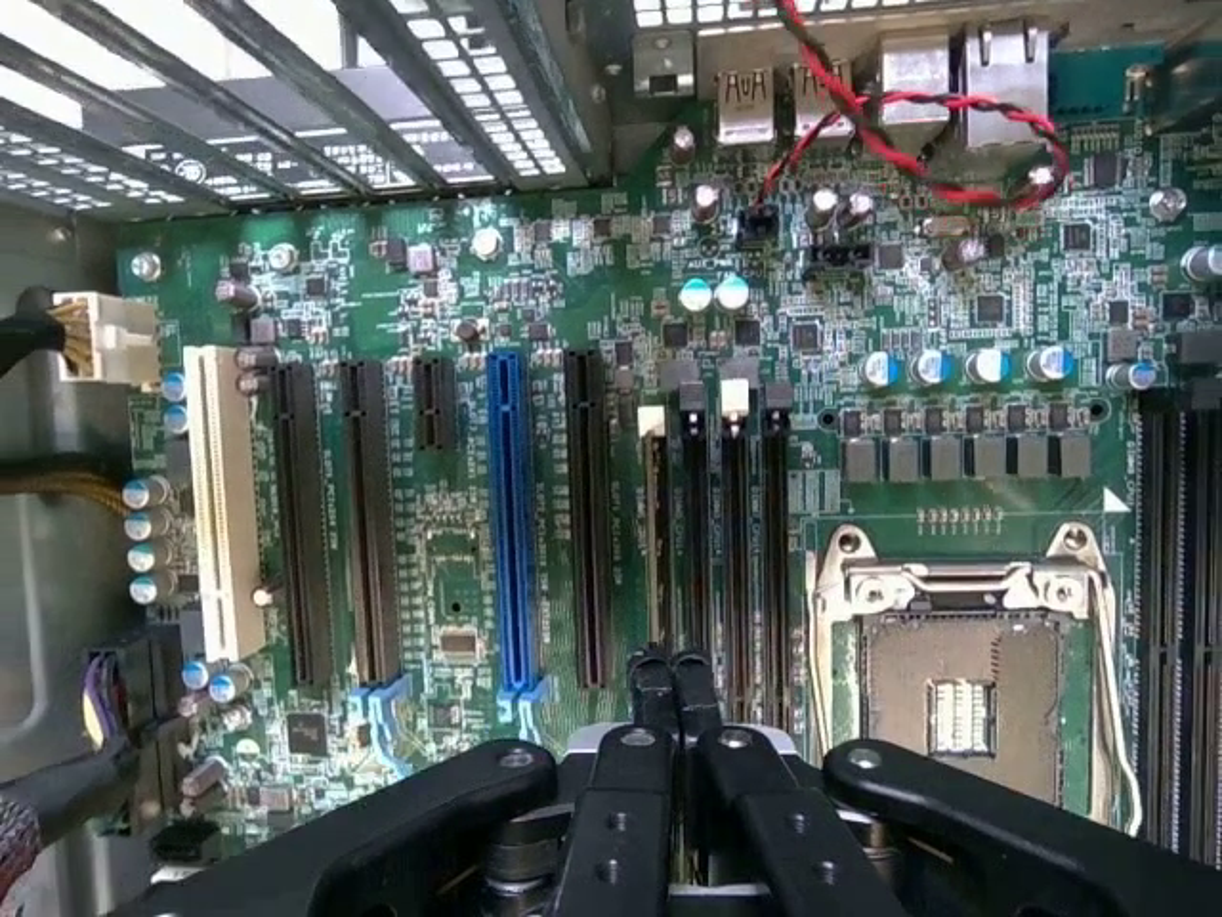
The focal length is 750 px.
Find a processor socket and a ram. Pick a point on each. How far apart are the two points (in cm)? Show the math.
Processor socket: at (953, 688), depth ≈ 19.5 cm
Ram: at (653, 556), depth ≈ 19.2 cm
Difference across the image ≈ 8.6 cm
Depth difference = 19.5 - 19.2 = 0.3 cm
Total distance = sqrt(difference across the image^2 + depth difference^2) = sqrt(8.6^2 + 0.3^2) = 8.6 cm
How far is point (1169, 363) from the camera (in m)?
0.183
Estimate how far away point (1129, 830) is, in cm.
18.7
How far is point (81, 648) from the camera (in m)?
0.206
